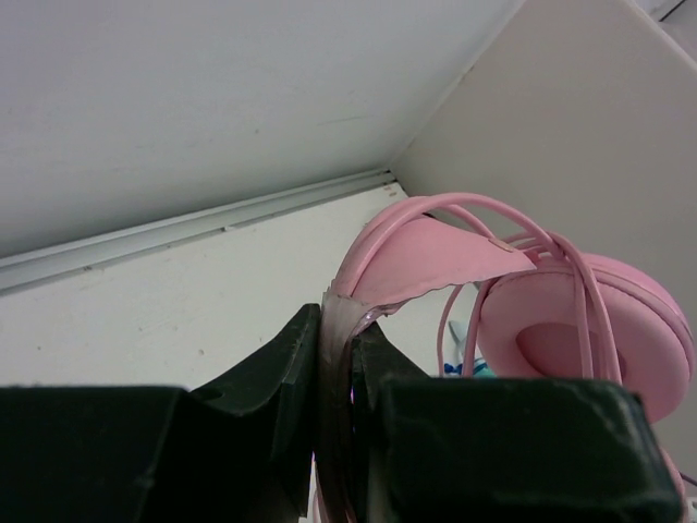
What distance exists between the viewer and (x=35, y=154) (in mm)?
448

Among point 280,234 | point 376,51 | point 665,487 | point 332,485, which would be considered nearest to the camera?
point 665,487

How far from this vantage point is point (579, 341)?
222 mm

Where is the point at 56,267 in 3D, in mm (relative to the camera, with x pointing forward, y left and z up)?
(543, 381, 0)

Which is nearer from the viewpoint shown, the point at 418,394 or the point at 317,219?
the point at 418,394

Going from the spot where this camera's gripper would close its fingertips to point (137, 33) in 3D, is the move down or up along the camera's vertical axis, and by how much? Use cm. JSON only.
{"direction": "up", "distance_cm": 24.2}

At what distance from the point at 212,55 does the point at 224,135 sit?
0.146 m

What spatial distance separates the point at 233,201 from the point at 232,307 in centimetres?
24.0

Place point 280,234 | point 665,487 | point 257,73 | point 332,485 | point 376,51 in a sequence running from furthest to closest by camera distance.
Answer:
point 280,234 > point 376,51 > point 257,73 > point 332,485 > point 665,487

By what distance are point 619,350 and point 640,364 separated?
12 millimetres

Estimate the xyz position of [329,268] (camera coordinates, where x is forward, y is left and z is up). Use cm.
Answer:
(77.5, 4.0, -0.3)

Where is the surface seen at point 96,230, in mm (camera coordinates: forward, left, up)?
(610, 369, 53)

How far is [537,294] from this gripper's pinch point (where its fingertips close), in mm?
127

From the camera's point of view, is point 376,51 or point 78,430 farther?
point 376,51

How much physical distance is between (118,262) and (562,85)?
2.724 ft

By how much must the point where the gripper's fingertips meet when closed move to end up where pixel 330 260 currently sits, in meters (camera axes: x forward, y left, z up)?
(0.637, 0.033, 0.028)

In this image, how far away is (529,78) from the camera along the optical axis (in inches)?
32.98

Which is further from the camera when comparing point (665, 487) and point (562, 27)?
point (562, 27)

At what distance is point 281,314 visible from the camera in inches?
26.36

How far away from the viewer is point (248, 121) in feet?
2.031

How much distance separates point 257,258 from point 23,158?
337 millimetres

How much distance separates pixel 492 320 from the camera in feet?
0.798

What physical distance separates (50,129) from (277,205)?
413mm

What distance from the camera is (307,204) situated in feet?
2.823

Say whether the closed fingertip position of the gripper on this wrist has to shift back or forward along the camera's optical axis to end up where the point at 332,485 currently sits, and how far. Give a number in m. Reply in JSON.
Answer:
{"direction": "back", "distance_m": 0.036}

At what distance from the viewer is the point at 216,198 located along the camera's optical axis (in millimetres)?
743

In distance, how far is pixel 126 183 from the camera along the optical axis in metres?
0.573
